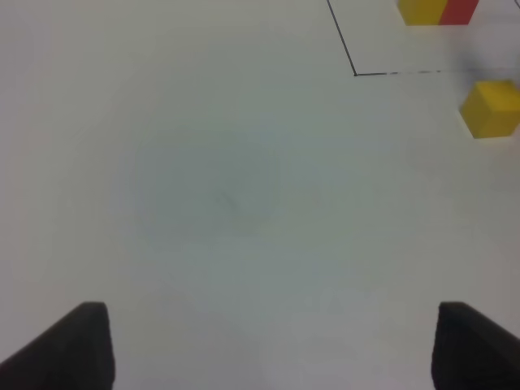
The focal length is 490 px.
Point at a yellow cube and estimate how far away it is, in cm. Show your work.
Pixel: (491, 108)
Endpoints: (489, 80), (489, 137)
Size in the image = 137 - 80 = 57 px
True size ~ 5.4 cm
Distance = focal length * true size / size in the image = 490 * 5.4 / 57 = 46.4 cm
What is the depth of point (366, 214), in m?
0.433
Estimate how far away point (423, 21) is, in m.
0.582
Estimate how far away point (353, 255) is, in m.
0.410
